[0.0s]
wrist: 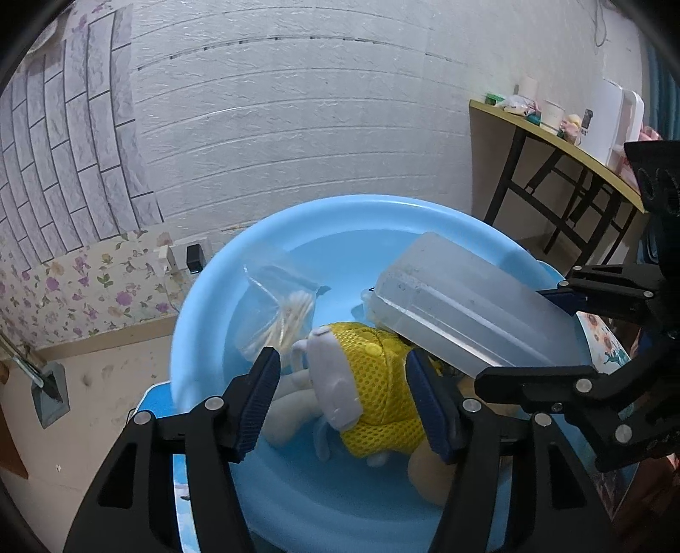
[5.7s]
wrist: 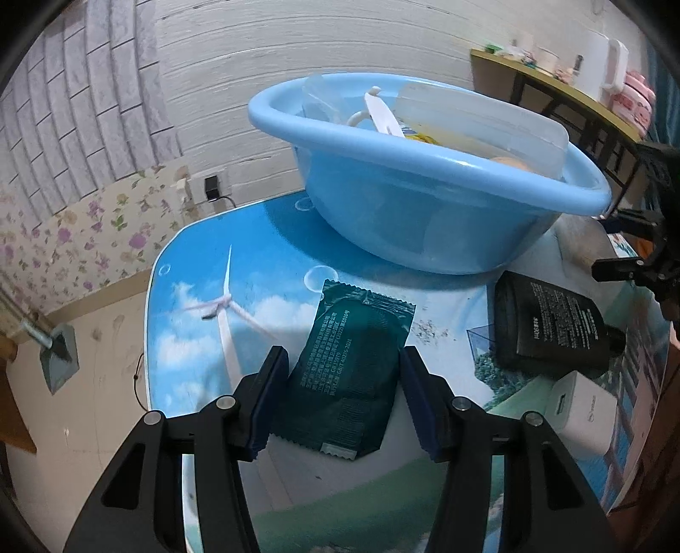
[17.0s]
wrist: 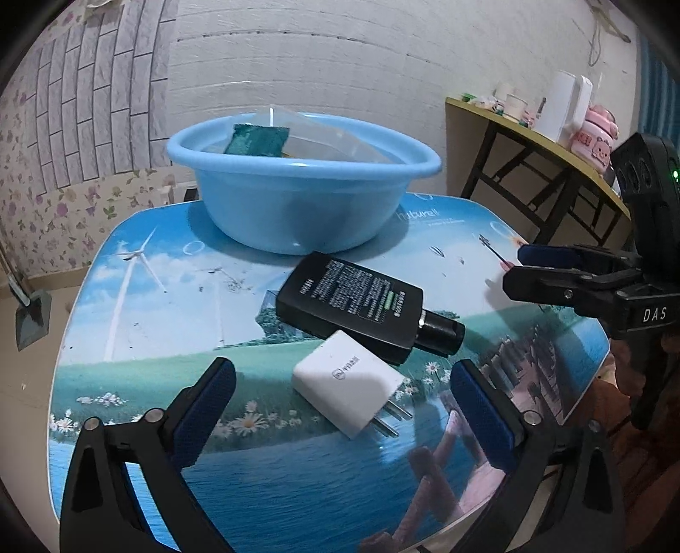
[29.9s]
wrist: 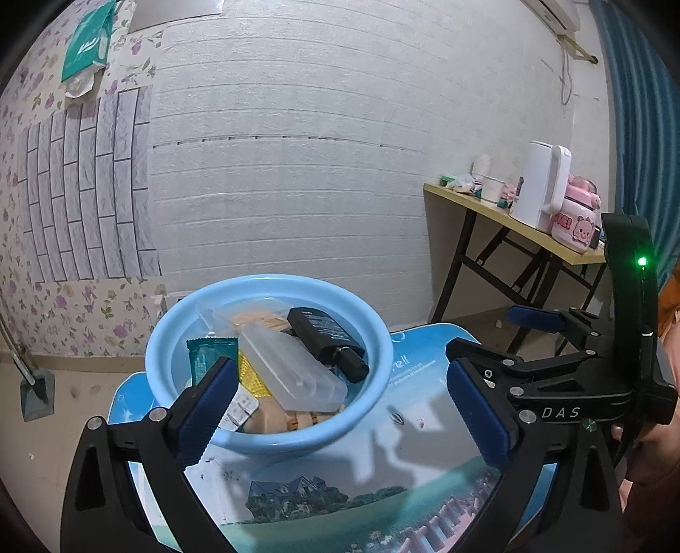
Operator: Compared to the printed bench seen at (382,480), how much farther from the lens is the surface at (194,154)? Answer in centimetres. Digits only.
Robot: 35.7
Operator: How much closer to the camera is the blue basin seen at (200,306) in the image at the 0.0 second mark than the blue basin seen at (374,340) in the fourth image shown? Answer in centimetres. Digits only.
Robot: 14.6
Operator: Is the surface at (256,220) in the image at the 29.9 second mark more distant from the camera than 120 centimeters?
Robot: no
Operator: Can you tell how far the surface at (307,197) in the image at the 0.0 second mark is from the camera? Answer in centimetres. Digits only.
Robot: 66.5
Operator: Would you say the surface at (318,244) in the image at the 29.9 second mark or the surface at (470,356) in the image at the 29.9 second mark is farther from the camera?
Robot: surface at (318,244) in the image at the 29.9 second mark
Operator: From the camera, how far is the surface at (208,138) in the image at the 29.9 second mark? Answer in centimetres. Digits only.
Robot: 55.4
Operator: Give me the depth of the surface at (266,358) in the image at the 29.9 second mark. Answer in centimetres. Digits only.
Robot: 21.4
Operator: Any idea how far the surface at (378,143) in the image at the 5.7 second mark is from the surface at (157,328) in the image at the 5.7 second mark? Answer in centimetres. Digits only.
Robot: 16.2
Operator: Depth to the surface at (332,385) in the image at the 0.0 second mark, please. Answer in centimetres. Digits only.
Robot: 11.5
